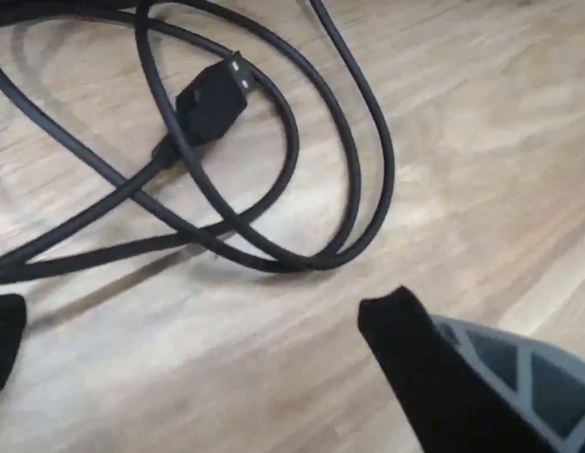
Question: Next, the distance between the spot at pixel x=12, y=97 and the spot at pixel x=53, y=354.
A: 0.147 m B: 0.064 m C: 0.042 m D: 0.097 m
Answer: B

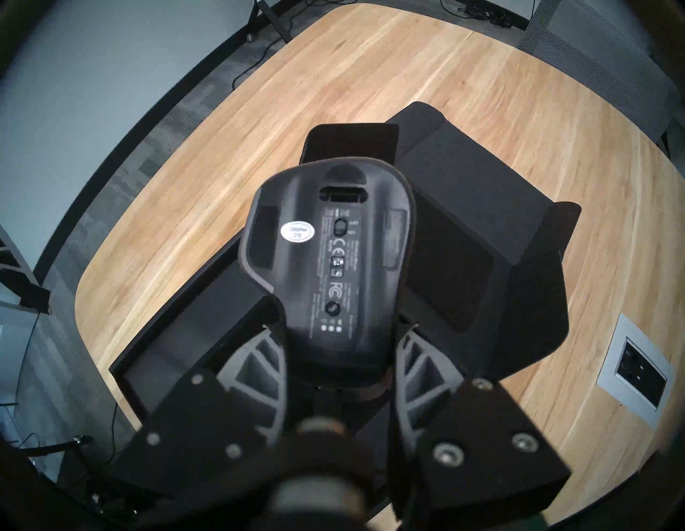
Question: Next, the distance between the spot at pixel x=283, y=353 and the spot at pixel x=280, y=280.
A: 0.019 m B: 0.032 m
Answer: B

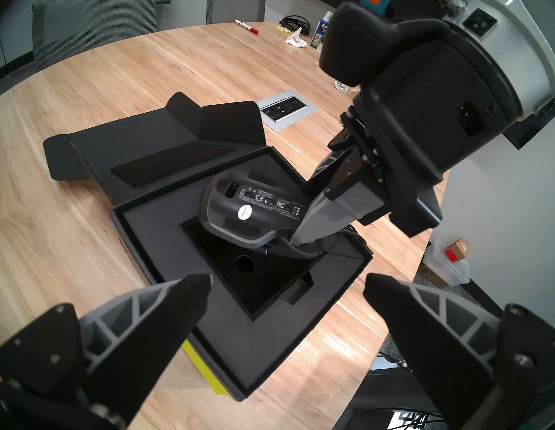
Question: Next, the distance between the spot at pixel x=251, y=343 and the spot at pixel x=425, y=17.
A: 0.261 m B: 0.137 m
Answer: A

